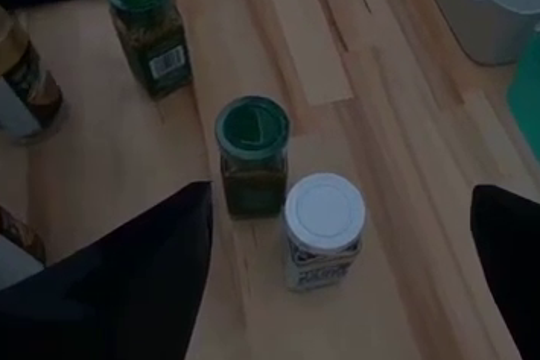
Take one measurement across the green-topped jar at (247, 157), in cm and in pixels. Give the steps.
Physical span ≈ 3.9 cm
Opposite edges: (221, 157), (286, 157)
Span in the image = 286 − 221 = 65 px
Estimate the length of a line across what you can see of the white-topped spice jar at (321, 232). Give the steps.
Physical span ≈ 4.0 cm
Opposite edges: (286, 232), (361, 232)
Span in the image = 361 − 286 = 75 px
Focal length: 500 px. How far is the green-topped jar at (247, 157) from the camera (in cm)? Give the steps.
Depth = focal length × physical span ÷ span in the image = 500 × 3.9 ÷ 65 = 30.0 cm
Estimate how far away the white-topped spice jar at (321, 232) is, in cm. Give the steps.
Depth = focal length × physical span ÷ span in the image = 500 × 4.0 ÷ 75 = 26.7 cm
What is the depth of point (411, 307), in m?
0.353
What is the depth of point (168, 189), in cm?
38.5
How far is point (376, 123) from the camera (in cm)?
43.1
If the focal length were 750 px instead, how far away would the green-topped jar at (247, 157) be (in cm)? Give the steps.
Depth = focal length × physical span ÷ span in the image = 750 × 3.9 ÷ 65 = 45.0 cm
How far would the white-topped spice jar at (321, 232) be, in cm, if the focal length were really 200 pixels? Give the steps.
Depth = focal length × physical span ÷ span in the image = 200 × 4.0 ÷ 75 = 10.7 cm
